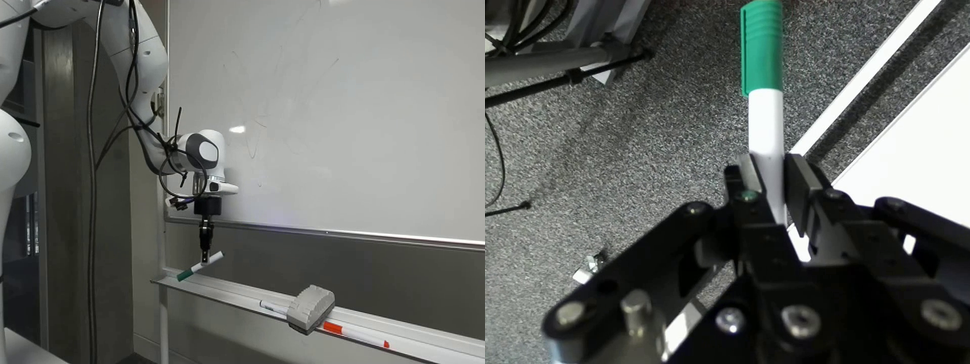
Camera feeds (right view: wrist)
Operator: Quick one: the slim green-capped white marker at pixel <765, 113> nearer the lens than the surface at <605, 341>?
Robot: Nope.
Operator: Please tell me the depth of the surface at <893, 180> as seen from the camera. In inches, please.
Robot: 11.7 inches.
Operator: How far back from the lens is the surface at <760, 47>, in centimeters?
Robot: 16.7 centimeters.
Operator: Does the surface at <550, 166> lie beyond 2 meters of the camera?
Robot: Nope.
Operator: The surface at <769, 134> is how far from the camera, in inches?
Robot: 6.6 inches.
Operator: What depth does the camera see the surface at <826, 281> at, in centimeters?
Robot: 9.5 centimeters.
